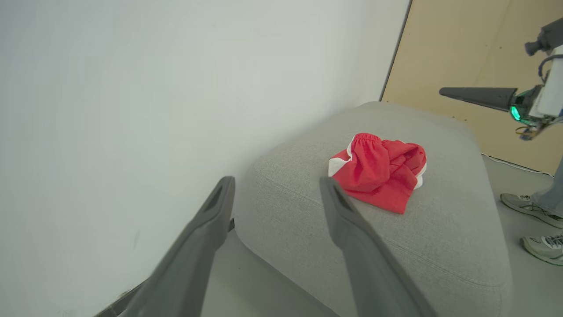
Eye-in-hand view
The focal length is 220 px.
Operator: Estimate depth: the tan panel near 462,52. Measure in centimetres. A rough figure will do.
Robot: 139cm
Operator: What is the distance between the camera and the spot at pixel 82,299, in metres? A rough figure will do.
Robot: 0.41m
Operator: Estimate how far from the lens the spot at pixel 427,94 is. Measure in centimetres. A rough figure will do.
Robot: 156cm
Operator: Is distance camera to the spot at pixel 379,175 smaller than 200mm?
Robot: No
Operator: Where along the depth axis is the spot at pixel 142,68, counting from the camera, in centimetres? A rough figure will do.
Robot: 35cm
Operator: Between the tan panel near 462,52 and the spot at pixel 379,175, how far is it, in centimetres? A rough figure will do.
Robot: 162cm
